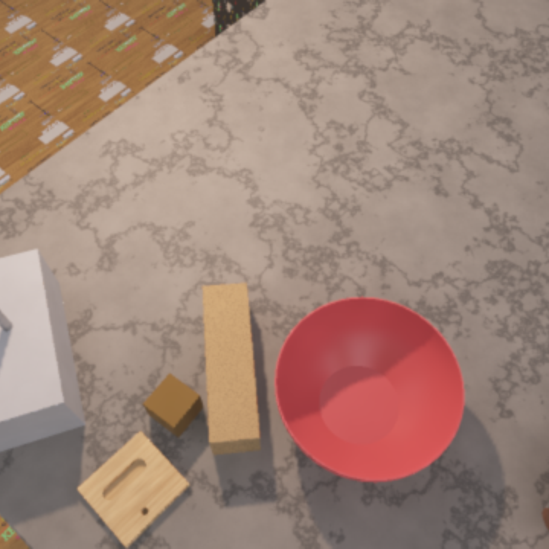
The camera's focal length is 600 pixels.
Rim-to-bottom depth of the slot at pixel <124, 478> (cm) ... 0.7
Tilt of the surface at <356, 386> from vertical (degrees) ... 90
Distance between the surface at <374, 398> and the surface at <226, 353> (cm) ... 16.3
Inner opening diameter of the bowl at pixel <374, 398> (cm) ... 17.5
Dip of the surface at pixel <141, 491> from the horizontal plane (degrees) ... 0
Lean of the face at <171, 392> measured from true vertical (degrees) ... 90
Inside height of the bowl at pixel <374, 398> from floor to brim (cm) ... 7.0
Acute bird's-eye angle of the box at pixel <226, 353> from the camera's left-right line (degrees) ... 84
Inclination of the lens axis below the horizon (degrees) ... 61
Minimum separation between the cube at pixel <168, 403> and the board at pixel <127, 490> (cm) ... 1.7
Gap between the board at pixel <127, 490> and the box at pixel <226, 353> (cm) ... 3.5
